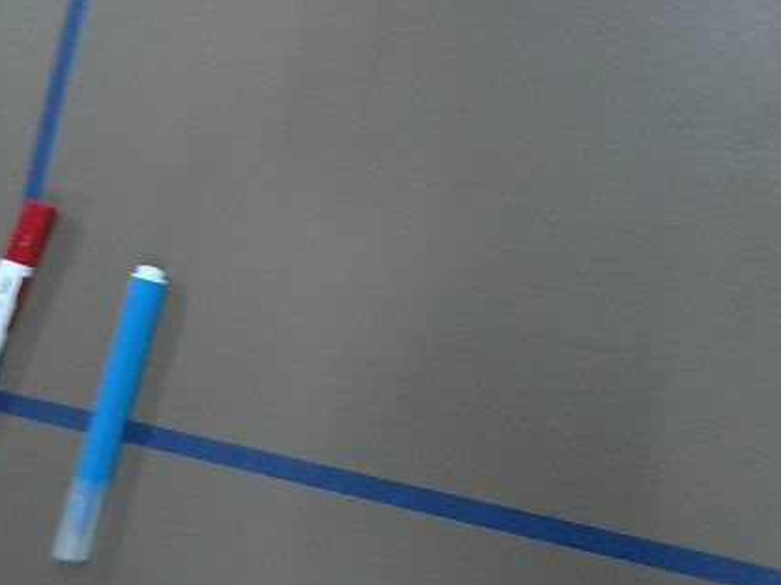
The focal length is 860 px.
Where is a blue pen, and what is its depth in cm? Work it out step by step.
Pixel: (150, 283)
Edges: (68, 561), (152, 268)
Size in pixels = √((152 - 68)² + (561 - 268)²) = 305 px
True size ≈ 13.5 cm
Depth = focal length · true size / size in pixels = 860 · 13.5 / 305 = 38.1 cm
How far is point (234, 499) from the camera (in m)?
0.382
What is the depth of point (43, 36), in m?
0.450
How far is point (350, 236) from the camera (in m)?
0.396
